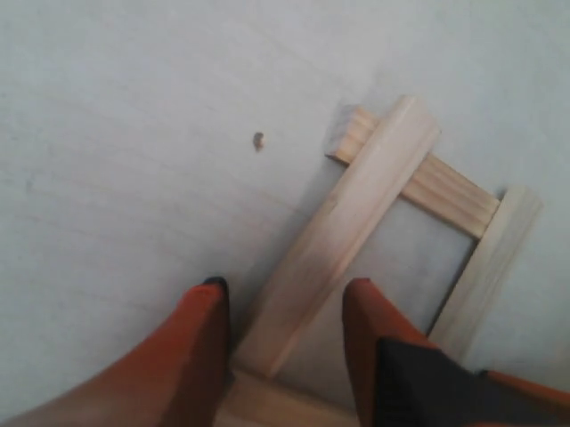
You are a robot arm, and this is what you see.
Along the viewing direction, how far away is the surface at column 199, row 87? The surface at column 199, row 87 sits about 11.0 cm away.
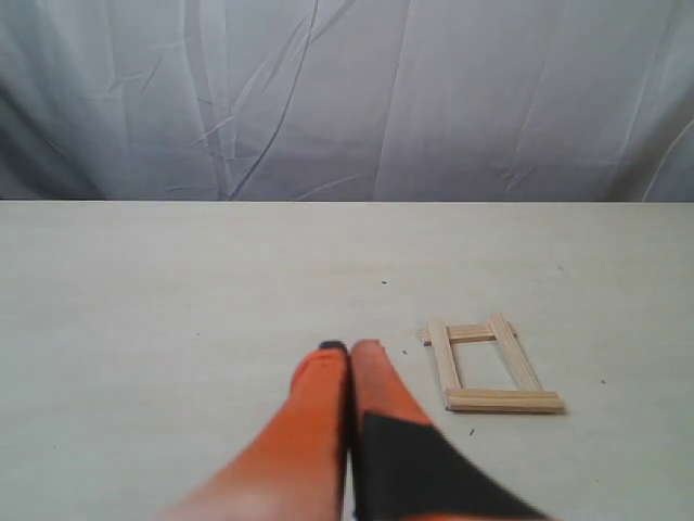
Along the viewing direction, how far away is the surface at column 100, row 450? The surface at column 100, row 450 sits about 40.2 cm away.
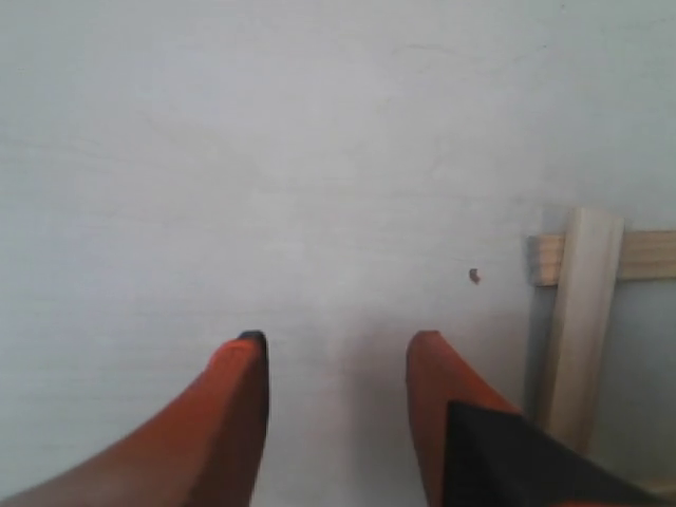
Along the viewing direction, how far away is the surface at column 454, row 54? The surface at column 454, row 54 sits about 19.6 cm away.
